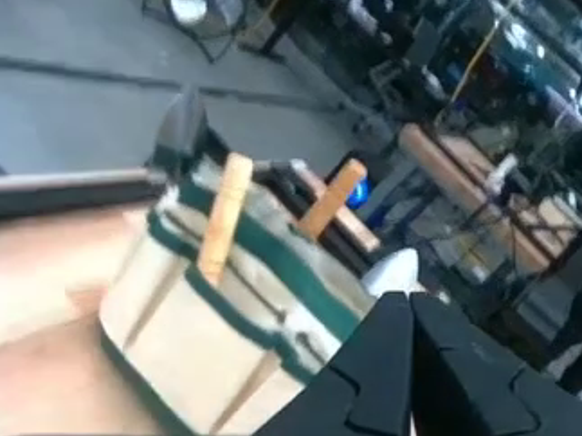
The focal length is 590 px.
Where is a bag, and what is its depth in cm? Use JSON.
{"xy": [218, 348], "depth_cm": 38.0}
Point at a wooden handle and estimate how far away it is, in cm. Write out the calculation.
Location: (238, 164)
Endpoints: (205, 278), (242, 157)
Apparent size = √((242 - 205)² + (278 - 157)²) = 127 px
Physical size ≈ 8.2 cm
Distance = focal length × physical size / apparent size = 590 × 8.2 / 127 = 38.1 cm
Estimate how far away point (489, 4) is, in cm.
395.1
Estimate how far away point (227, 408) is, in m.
0.380
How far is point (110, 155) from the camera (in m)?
2.417
